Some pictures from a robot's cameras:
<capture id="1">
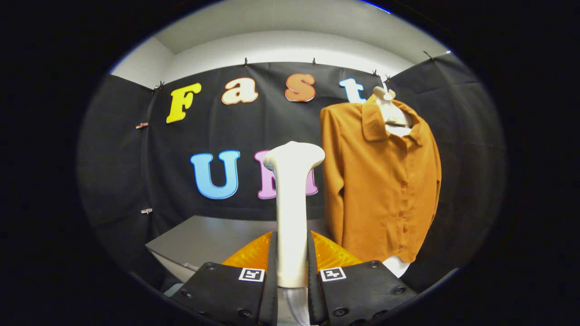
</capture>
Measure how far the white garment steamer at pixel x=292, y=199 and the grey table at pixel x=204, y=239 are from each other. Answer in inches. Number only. 15.2
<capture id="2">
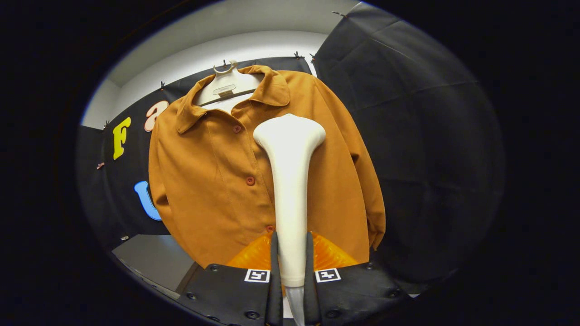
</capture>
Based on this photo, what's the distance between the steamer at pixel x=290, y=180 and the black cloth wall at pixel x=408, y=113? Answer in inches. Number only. 22.3
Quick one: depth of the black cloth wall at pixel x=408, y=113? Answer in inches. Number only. 15.7
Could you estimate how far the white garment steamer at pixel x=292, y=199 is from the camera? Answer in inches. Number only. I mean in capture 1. 5.8
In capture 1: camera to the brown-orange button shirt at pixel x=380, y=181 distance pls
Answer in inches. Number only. 12.5
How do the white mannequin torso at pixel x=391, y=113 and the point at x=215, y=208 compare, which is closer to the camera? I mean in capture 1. white mannequin torso at pixel x=391, y=113
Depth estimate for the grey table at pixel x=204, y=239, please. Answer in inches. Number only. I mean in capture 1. 13.2
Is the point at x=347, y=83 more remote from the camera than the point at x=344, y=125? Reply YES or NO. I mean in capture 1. YES
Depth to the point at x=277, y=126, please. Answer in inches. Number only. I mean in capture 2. 7.7
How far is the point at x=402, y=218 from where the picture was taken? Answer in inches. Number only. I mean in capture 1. 12.3
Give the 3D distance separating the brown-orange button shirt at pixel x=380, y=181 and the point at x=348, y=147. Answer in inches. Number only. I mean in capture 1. 4.9
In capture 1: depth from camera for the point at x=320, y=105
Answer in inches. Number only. 33.9
